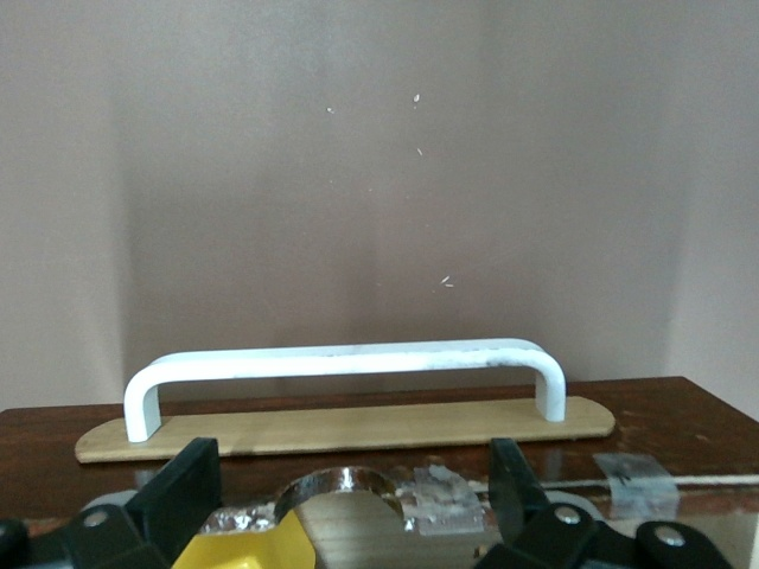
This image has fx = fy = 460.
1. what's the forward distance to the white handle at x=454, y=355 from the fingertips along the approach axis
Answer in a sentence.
Projected onto the approach axis, the distance from the fingertips to the white handle at x=454, y=355 comes to 4.4 cm.
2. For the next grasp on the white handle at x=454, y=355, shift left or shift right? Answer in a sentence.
The lateral correction needed for the white handle at x=454, y=355 is to the right.
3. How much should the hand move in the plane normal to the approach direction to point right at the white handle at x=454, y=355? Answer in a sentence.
To center the white handle at x=454, y=355 on the tool axis, the gripper moves 4.2 cm right and 2.9 cm up.
